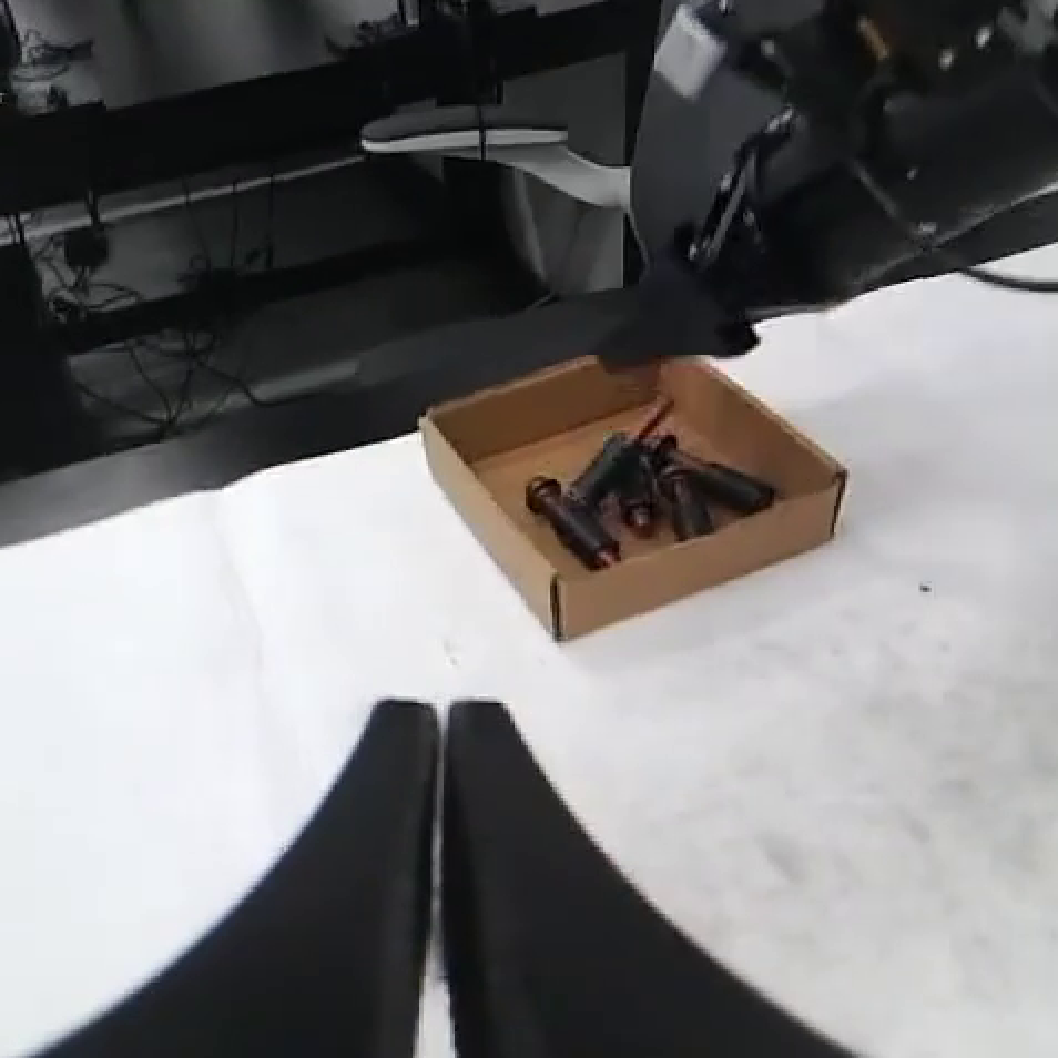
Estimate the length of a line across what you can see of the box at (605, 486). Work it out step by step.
Actual size ≈ 16.0 cm
Opposite edges: (475, 533), (786, 421)
Apparent size = √((786 - 475)² + (533 - 421)²) = 331 px
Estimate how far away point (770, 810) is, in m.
0.41
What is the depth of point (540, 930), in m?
0.07
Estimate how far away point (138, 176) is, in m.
1.31
